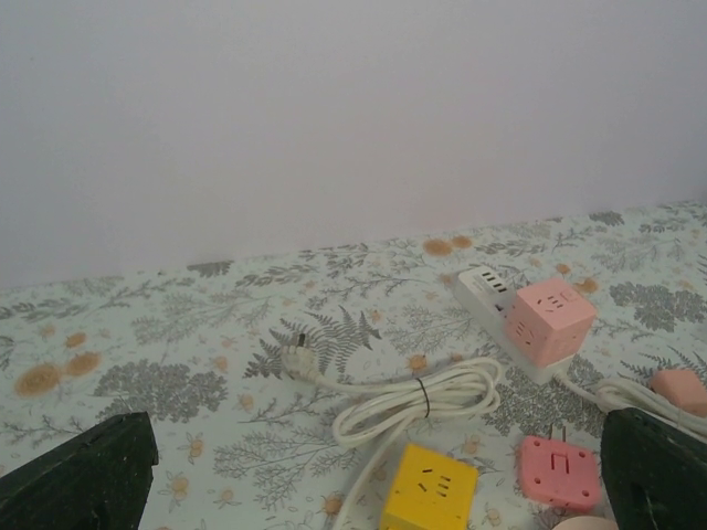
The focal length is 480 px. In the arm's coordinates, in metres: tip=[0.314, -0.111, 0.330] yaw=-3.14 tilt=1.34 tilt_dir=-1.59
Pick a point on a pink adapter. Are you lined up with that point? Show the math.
Pink adapter: at (550, 317)
Spot straight below the gripper: below the picture
Gap right in the picture: about 0.185 m
Gap up in the picture: about 0.275 m
Picture right, in the arm's axes = (cos(yaw), sin(yaw)) = (cos(-3.14), sin(-3.14)) = (-1.000, -0.002)
Picture up, in the arm's axes = (-sin(yaw), cos(yaw)) = (0.002, -1.000)
Move = gap right * picture right + gap up * picture up = 0.185 * (-1.000, -0.002) + 0.275 * (0.002, -1.000) = (-0.184, -0.275) m
Goal = tip + move = (0.314, -0.111) + (-0.184, -0.275) = (0.130, -0.386) m
Distance to move = sqrt((-0.184)^2 + (-0.275)^2) = 0.331 m
Lined up (within 0.02 m)? 0.331 >= 0.02, so no
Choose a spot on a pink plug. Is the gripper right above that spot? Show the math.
Pink plug: at (560, 483)
Spot straight below the gripper: below the picture
Gap right in the picture: about 0.181 m
Gap up in the picture: about 0.151 m
Picture right, in the arm's axes = (cos(yaw), sin(yaw)) = (cos(-3.14), sin(-3.14)) = (-1.000, -0.002)
Picture up, in the arm's axes = (-sin(yaw), cos(yaw)) = (0.002, -1.000)
Move = gap right * picture right + gap up * picture up = 0.181 * (-1.000, -0.002) + 0.151 * (0.002, -1.000) = (-0.181, -0.151) m
Goal = tip + move = (0.314, -0.111) + (-0.181, -0.151) = (0.133, -0.262) m
Distance to move = sqrt((-0.181)^2 + (-0.151)^2) = 0.236 m
Lined up (within 0.02 m)? 0.236 >= 0.02, so no
